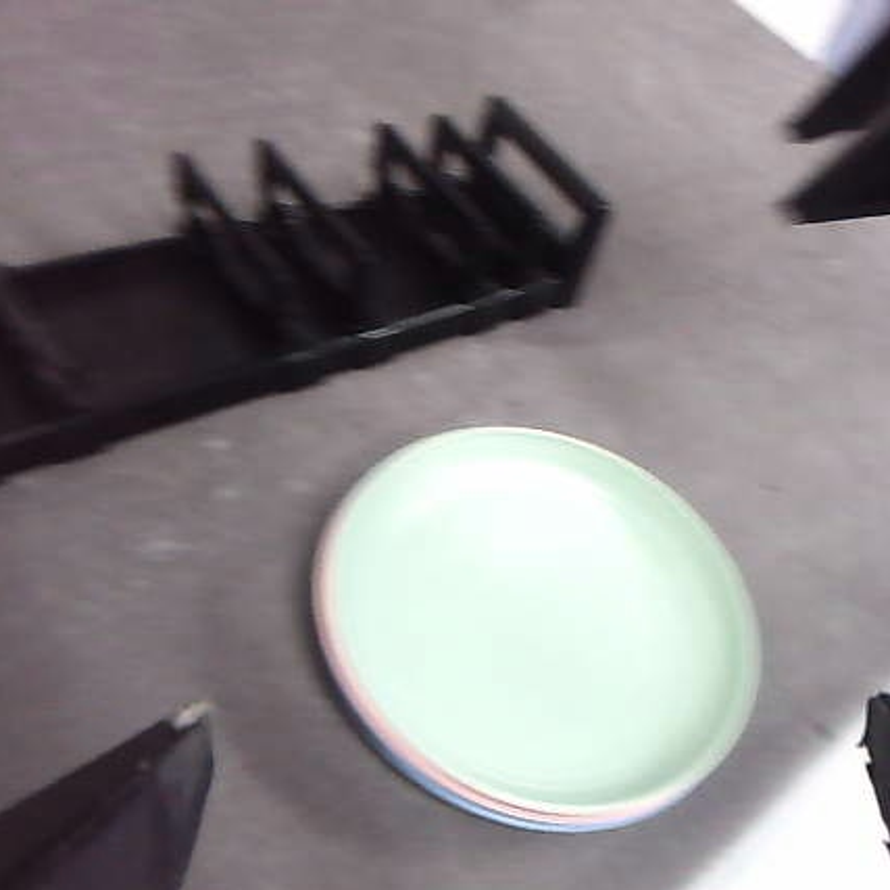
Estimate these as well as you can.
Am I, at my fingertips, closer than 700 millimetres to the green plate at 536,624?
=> yep
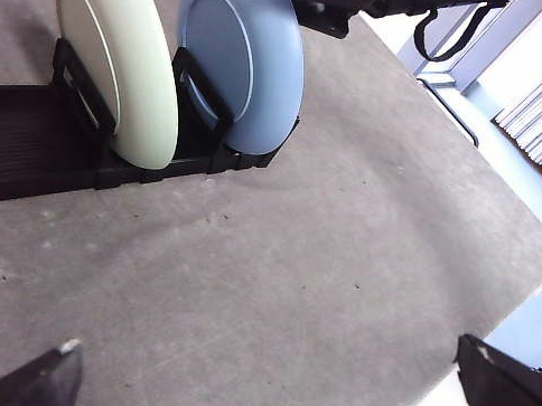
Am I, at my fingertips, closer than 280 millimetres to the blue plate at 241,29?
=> nope
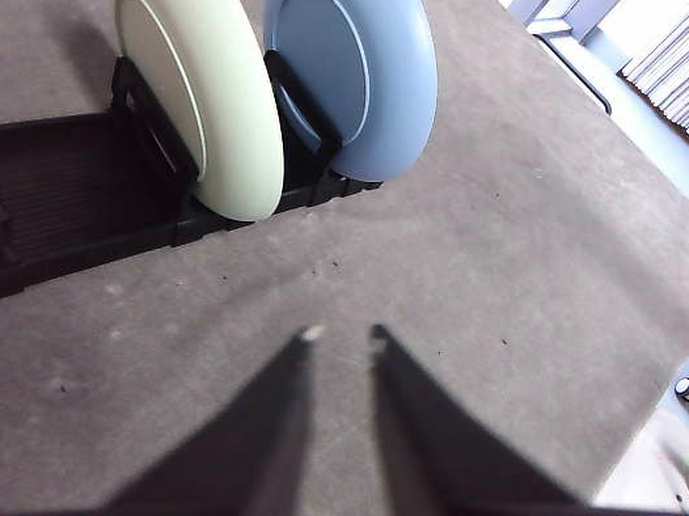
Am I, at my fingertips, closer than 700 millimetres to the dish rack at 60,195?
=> yep
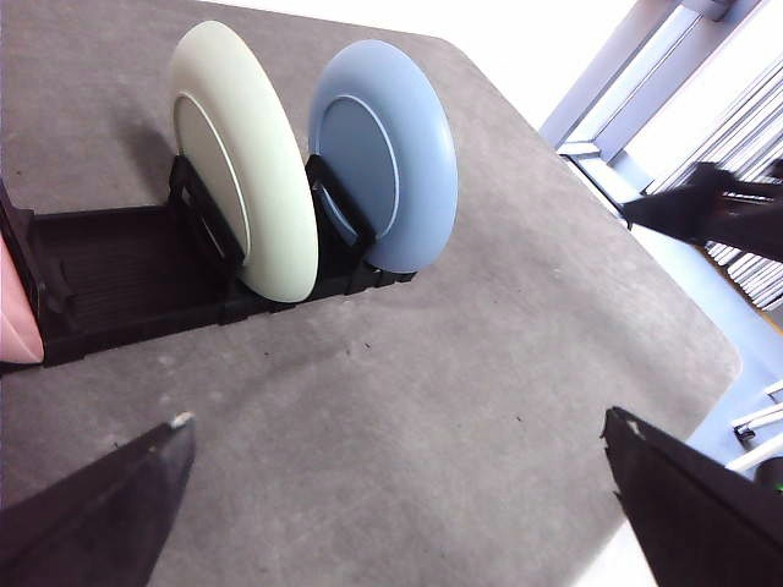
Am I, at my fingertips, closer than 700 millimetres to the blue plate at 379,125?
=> yep
